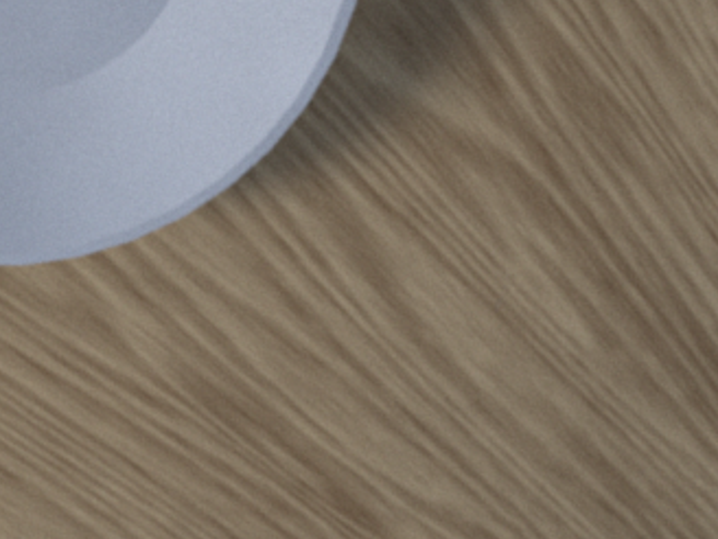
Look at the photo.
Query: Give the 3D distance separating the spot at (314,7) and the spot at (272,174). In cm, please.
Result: 6
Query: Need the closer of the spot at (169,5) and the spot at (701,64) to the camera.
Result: spot at (169,5)
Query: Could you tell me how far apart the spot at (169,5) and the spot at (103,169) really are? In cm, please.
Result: 4
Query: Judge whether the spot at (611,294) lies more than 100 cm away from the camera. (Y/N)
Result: N.
